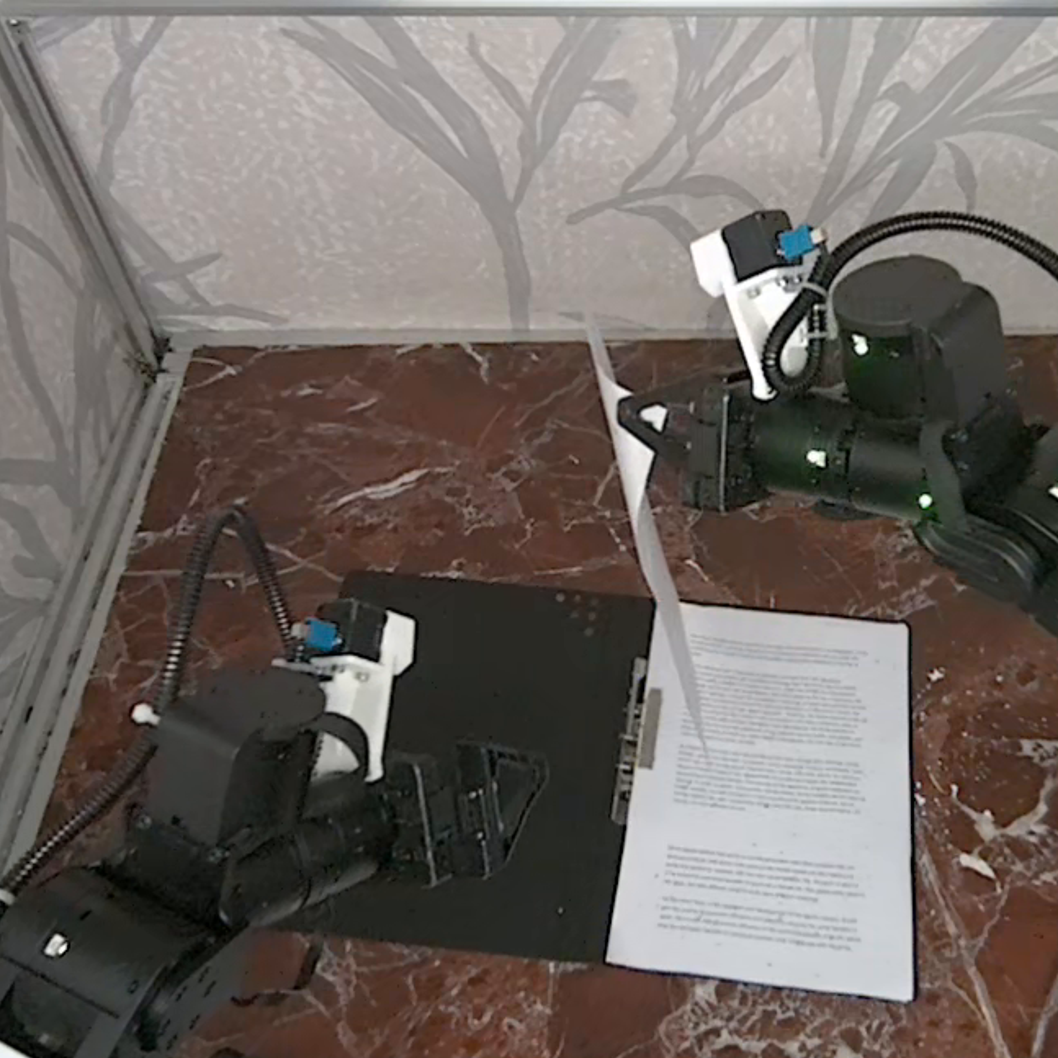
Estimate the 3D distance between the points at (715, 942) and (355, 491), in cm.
52.4
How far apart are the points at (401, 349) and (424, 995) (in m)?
0.639
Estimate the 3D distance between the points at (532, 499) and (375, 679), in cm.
48.0
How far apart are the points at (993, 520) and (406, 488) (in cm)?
71.9
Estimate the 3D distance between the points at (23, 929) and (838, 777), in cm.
59.9
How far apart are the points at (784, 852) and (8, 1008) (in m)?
0.549
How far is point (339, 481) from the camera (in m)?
1.128
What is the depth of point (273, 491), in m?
1.123
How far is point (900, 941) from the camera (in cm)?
85.3
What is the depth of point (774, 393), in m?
0.604
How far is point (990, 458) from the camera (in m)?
0.542
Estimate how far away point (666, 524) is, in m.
1.099
